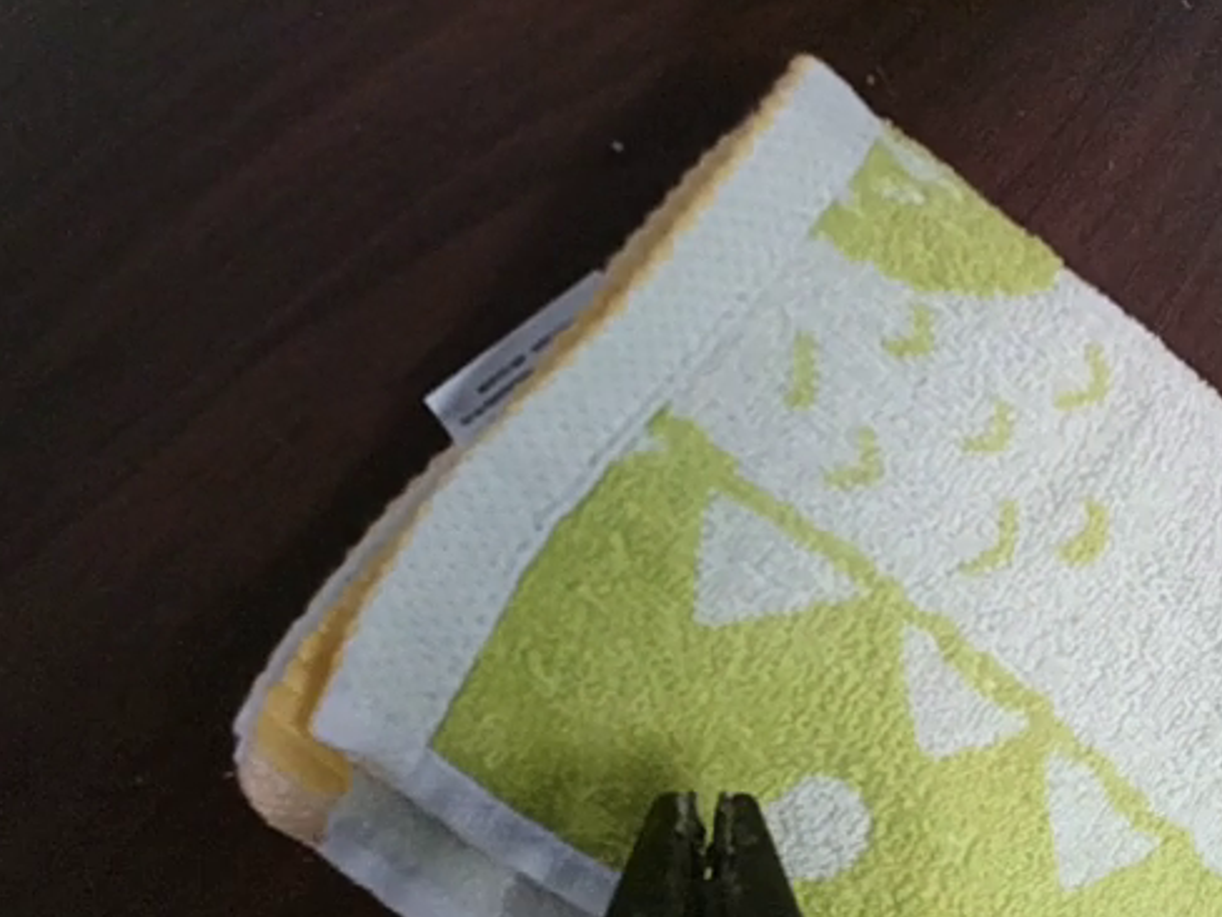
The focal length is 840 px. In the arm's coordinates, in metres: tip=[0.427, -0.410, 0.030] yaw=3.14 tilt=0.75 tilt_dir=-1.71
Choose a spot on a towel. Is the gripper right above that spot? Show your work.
Towel: pixel (860, 532)
Spot straight below the gripper: (688, 809)
Gap right in the image ≈ 0.021 m
Gap up in the image ≈ 0.038 m
Image right, in the arm's axes = (cos(yaw), sin(yaw)) = (cos(3.14), sin(3.14)) = (-1.000, 0.002)
Image up, in the arm's axes = (-sin(yaw), cos(yaw)) = (-0.002, -1.000)
Move = gap right × image right + gap up × image up = 0.021 × (-1.000, 0.002) + 0.038 × (-0.002, -1.000) = (-0.021, -0.038) m
Target = tip + move = (0.427, -0.410) + (-0.021, -0.038) = (0.406, -0.448) m
Length of the move = √((-0.021)² + (-0.038)²) = 0.043 m
Lined up (within 0.02 m)? 0.043 ≥ 0.02, so no
